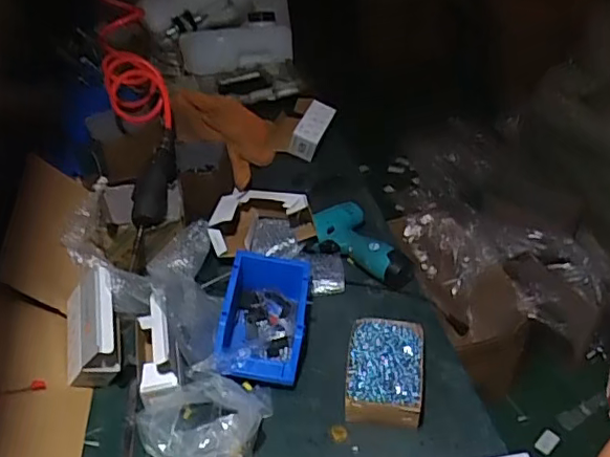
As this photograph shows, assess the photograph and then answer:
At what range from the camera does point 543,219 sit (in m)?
1.860

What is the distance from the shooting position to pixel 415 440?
0.748m

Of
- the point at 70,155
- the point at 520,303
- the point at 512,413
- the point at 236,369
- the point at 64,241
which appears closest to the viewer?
the point at 236,369

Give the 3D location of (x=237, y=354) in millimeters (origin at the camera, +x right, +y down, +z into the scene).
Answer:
(-88, 164, 767)

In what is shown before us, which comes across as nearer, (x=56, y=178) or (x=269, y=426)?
(x=269, y=426)

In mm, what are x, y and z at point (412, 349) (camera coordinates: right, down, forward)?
(143, 161, 787)

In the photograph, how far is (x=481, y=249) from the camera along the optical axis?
1533mm

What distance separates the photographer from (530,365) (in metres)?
1.509

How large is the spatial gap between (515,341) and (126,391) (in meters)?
0.962

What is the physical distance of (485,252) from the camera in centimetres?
152.7

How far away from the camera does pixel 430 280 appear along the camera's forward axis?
1.577 metres

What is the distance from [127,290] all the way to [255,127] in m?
0.493

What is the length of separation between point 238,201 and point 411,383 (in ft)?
1.446

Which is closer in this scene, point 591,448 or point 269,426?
point 269,426

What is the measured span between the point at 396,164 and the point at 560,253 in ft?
3.392

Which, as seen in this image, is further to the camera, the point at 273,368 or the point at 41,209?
the point at 41,209

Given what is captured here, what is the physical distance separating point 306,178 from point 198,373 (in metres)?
0.505

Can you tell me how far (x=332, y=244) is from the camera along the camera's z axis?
0.978 meters

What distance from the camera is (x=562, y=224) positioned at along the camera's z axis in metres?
1.873

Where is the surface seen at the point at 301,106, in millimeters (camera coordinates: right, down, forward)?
(-8, -255, 1238)

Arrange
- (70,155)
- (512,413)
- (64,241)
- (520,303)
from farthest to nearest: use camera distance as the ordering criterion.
1. (512,413)
2. (520,303)
3. (70,155)
4. (64,241)

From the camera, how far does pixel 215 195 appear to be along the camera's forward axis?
103.5 centimetres

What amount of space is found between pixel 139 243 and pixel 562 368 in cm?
116.8
